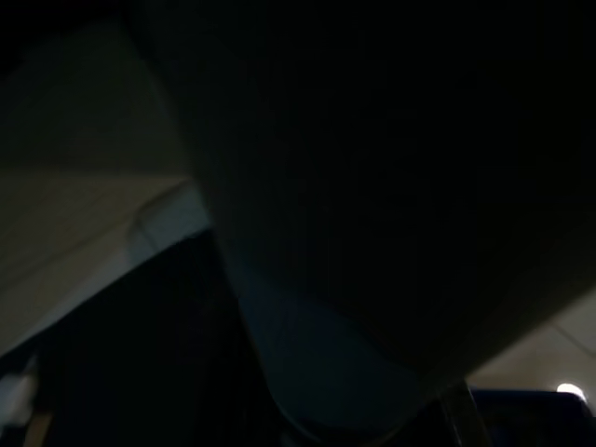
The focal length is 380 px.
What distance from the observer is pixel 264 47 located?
0.091 metres

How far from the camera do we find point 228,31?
98 mm

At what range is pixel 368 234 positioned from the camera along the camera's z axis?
0.072m

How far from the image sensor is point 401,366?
67mm

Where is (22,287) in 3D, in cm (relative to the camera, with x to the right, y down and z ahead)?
(-65.9, 15.3, 89.0)

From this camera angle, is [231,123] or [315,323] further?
[231,123]

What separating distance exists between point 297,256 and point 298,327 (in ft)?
0.045

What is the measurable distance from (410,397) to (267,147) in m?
0.056

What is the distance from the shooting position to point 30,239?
3.132ft

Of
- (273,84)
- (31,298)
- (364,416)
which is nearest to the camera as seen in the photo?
(364,416)

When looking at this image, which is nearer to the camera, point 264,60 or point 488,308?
point 488,308

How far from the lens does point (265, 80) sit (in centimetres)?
9.2

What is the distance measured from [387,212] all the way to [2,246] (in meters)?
1.169

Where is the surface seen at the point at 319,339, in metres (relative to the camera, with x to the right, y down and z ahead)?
(0.004, 0.021, 0.069)

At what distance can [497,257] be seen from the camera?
7.2 cm

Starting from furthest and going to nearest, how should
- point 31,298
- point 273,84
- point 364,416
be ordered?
1. point 31,298
2. point 273,84
3. point 364,416

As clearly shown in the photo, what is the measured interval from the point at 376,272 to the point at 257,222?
28 millimetres

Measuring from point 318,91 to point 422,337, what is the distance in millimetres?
56

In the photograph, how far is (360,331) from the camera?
6.8cm

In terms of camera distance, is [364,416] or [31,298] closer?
[364,416]

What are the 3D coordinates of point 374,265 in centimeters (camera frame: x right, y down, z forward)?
(1.4, 0.8, 7.1)

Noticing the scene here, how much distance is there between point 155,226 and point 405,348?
0.972 m

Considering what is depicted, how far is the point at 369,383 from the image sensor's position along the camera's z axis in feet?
0.219
